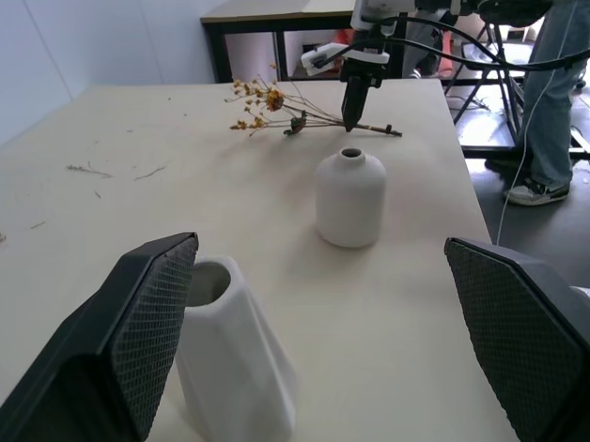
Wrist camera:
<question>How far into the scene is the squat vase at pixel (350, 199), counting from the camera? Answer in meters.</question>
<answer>about 0.334 m</answer>
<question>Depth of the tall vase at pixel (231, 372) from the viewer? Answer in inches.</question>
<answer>about 7.5 in</answer>
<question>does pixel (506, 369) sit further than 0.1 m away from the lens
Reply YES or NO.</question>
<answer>NO</answer>
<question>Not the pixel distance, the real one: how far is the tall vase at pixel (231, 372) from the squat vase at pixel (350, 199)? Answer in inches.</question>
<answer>about 7.6 in</answer>
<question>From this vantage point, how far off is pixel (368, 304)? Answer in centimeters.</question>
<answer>about 31.8 cm</answer>
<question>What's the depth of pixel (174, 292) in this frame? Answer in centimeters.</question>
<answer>about 8.6 cm</answer>
